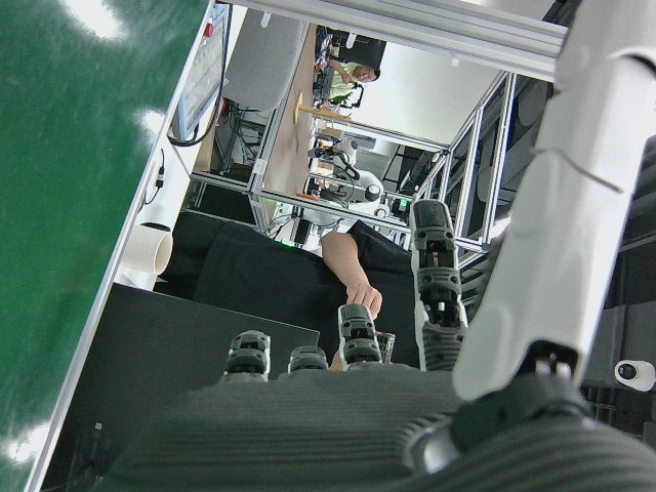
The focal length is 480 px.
Query: Taking depth into account, what's the distance between the spot at (592,103) and the spot at (244,365) in inches?
Result: 6.3 in
Query: Which is at a greater distance from the camera, the spot at (592,103) or the spot at (244,365)?
Result: the spot at (244,365)
Query: State how much farther from the camera the spot at (94,33) is than the spot at (28,86). (Unit: inches)
Result: 1.2 in
Query: Work out how far the spot at (418,451) is from the camera's viewpoint. (Unit: inches)
Result: 3.2 in
Query: What's the distance from my viewpoint to the spot at (570,320) in inches?
Result: 3.2 in
Query: what's the real distance the spot at (94,33) to the spot at (531,227)
(Unit: inches)
Result: 7.3 in
Query: how far away is the spot at (531,227) from the camera in this shot
(Unit: inches)
Result: 3.4 in
Query: If I drew a straight line from the spot at (28,86) to the spot at (570,320), how long would it be in inches?
Result: 6.9 in
